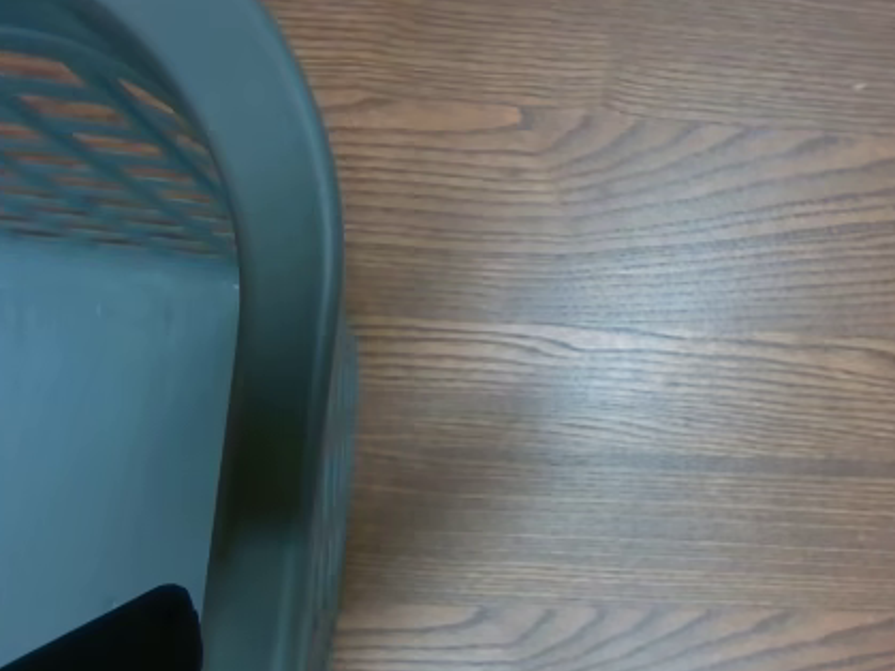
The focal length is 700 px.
Relative to the end effector, the grey basket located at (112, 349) falls on the left.
Depth-wise, along the approach, the grey basket lies in front of the fingers by 10.2 inches.
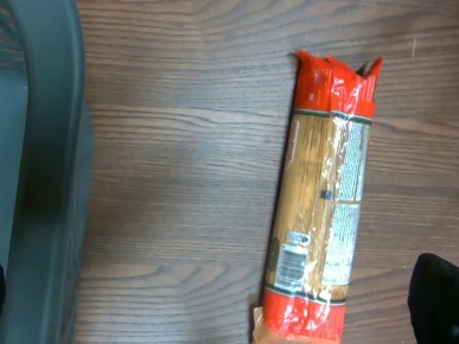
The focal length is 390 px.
Relative to the end effector, the long orange-ended pasta pack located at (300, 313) falls on the right.
Depth-wise, along the approach, the long orange-ended pasta pack lies in front of the fingers by 7.6 inches.
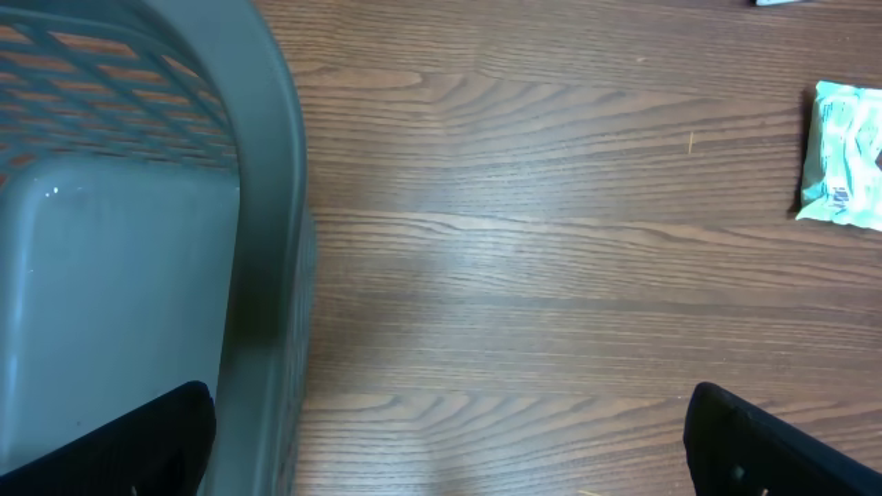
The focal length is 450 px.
Relative to the end effector, the grey basket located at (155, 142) falls on the left.
Depth-wise, along the approach, the grey basket lies in front of the fingers by 8.7 inches.
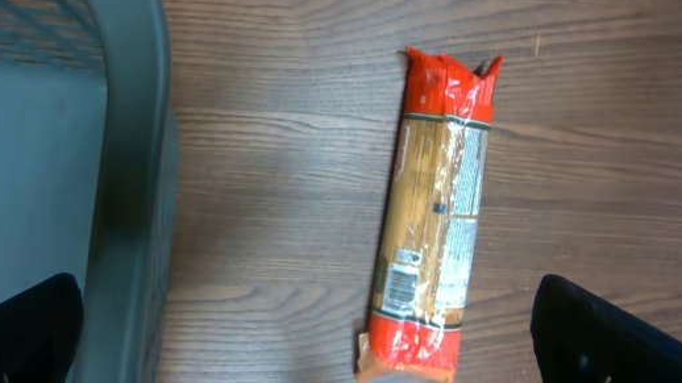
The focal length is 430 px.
Relative to the end effector, the grey basket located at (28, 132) falls on the left.
Depth-wise, along the approach, the grey basket lies in front of the fingers by 10.1 inches.
